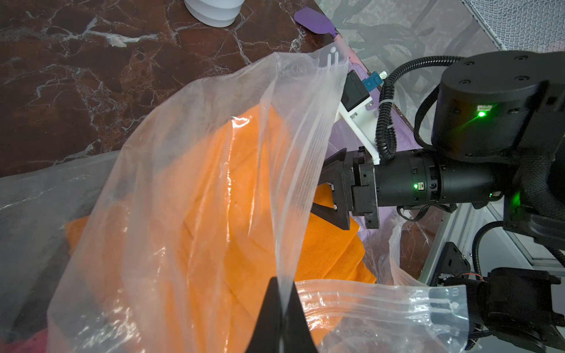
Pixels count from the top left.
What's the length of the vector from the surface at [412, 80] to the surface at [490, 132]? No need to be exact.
~435 mm
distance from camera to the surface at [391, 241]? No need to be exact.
369 mm from the camera.
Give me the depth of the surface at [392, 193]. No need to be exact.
197 mm.
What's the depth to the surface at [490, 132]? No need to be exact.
143 mm.
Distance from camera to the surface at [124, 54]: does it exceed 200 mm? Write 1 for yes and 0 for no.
1
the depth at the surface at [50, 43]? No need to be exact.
Roughly 248 mm.
